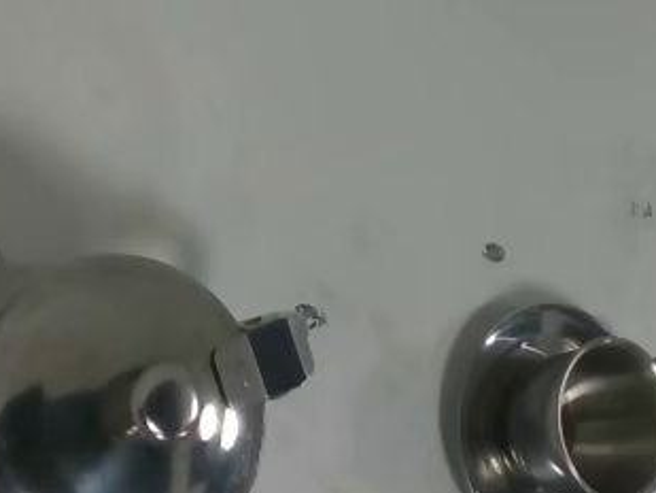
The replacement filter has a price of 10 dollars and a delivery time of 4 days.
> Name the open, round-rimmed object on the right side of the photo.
A metal cup
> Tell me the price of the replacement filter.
The replacement filter costs 10 dollars.
> Roughly how far is the surface at (308, 164) from the surface at (410, 332) in the actual scene? Give it in cm. Reply in plain English.
Measured point to point, the surface at (308, 164) and the surface at (410, 332) are 7.0 centimeters apart.
> Tell me the distance between the camera and the teapot @ (115, 428). Give it in cm. Reply in plain English.
In camera coordinates, the teapot @ (115, 428) has a depth of 28.6 centimeters.
> Compute the norm of the vector from the teapot @ (115, 428) to the surface at (105, 292). Give it in cm. Reply in plain English.
From the teapot @ (115, 428) to the surface at (105, 292) it is 3.1 centimeters.
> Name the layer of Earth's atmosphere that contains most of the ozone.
Most of the ozone is in the stratosphere.
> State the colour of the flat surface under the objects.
The surface is pale grey.
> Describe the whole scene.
Two shiny metal items rest on a plain pale grey surface. On the left is a rounded, polished vessel with a knob and a part sticking out from its side, and on the right is an open cup on a round saucer. The surface has a few small dark marks.
> What depth would a depth sensor at the camera report for the surface at (410, 332)? Give it in cm. Reply in plain English.
The distance between the lens and the surface at (410, 332) is 45.4 centimeters.
